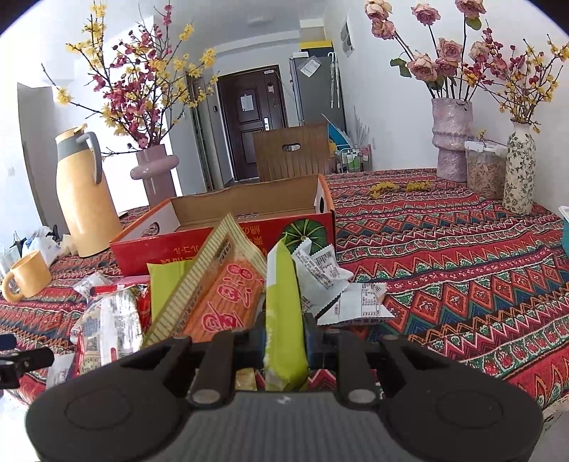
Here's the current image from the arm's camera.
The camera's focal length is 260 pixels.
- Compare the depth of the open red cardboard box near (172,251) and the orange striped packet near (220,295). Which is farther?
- The open red cardboard box.
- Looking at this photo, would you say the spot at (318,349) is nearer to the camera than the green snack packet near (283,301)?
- Yes.
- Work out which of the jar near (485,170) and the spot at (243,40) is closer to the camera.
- The jar near (485,170).
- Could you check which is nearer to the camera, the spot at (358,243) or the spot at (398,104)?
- The spot at (358,243).
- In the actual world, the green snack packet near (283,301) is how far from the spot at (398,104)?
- 153.0 cm.
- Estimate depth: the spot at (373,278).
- 28.6 cm.
